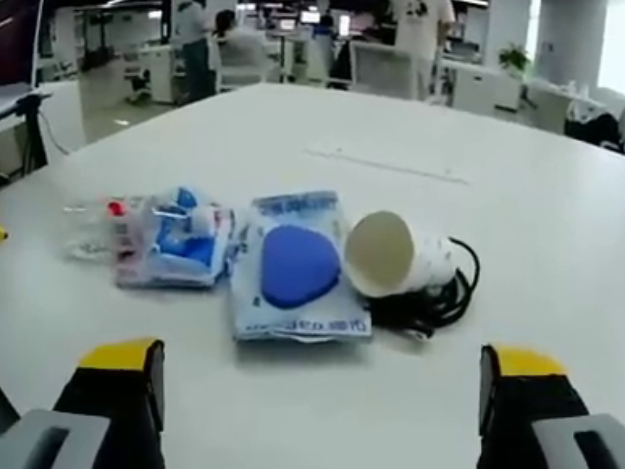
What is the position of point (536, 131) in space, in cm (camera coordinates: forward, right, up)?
(87.1, 71.1, 30.5)

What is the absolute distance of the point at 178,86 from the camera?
379.0cm

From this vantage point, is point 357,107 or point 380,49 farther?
point 380,49

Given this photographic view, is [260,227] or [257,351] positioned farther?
[260,227]

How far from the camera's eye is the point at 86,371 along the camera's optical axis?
8.2 centimetres

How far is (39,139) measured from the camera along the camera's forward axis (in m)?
0.630

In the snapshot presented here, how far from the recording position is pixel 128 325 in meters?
0.255

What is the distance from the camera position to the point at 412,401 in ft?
0.705

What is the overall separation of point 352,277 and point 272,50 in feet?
10.549

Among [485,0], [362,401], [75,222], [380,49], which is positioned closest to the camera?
[362,401]

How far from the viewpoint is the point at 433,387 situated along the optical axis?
22.4 centimetres

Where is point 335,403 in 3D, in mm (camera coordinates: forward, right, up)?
(215, 15, -117)

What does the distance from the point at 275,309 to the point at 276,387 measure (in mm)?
70

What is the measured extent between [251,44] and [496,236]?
2901 millimetres

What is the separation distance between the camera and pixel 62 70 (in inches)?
166.56

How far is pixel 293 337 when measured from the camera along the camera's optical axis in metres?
0.236

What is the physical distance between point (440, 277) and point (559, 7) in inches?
250.84

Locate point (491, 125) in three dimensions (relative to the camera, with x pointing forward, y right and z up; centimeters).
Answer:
(86.7, 53.0, 31.0)

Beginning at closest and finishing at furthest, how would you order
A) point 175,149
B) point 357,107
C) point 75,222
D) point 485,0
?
point 75,222 < point 175,149 < point 357,107 < point 485,0

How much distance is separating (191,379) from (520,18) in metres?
6.218

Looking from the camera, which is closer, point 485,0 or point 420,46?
point 420,46

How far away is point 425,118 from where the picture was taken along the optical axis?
2.772ft

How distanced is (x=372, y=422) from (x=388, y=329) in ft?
0.293
